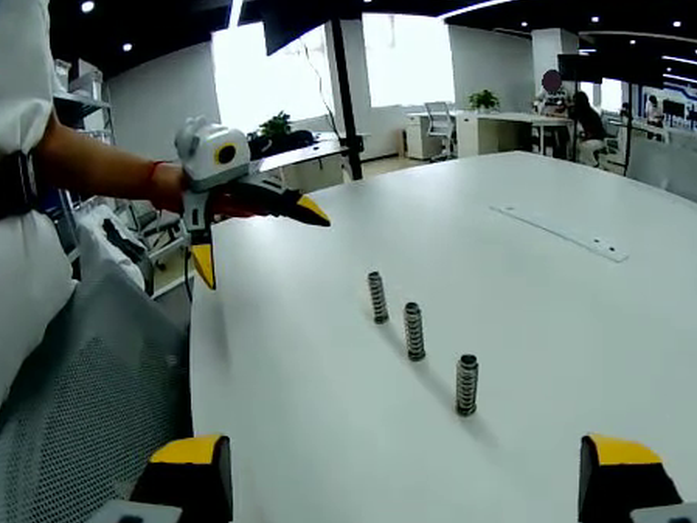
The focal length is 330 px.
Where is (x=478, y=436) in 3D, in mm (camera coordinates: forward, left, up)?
(203, -93, -130)

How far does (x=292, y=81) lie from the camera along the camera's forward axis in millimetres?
4119

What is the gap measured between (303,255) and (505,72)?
21.566 ft

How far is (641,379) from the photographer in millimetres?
190

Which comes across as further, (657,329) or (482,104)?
(482,104)

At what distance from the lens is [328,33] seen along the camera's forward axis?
155.36 inches

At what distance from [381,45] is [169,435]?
5493 millimetres

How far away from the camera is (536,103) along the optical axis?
3624 mm

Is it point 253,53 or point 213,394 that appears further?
point 253,53

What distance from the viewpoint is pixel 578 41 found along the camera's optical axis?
12.845ft

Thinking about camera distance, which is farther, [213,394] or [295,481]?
[213,394]

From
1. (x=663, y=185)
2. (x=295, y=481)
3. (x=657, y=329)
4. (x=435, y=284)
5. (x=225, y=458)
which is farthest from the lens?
(x=663, y=185)

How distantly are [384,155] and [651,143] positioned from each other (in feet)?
15.596

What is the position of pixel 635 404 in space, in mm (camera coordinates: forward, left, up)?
(174, -234, -117)

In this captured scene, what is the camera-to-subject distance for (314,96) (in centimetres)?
430.9

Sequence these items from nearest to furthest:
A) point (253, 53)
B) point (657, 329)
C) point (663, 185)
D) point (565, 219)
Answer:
point (657, 329)
point (565, 219)
point (663, 185)
point (253, 53)

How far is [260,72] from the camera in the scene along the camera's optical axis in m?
3.929

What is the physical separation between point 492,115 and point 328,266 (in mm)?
3712

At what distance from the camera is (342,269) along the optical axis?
0.479 metres

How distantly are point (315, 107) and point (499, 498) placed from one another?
4891 millimetres

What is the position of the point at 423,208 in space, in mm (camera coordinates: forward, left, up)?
(653, -150, 109)

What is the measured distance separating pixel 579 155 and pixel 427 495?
4478mm

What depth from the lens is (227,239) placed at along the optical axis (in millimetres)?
718
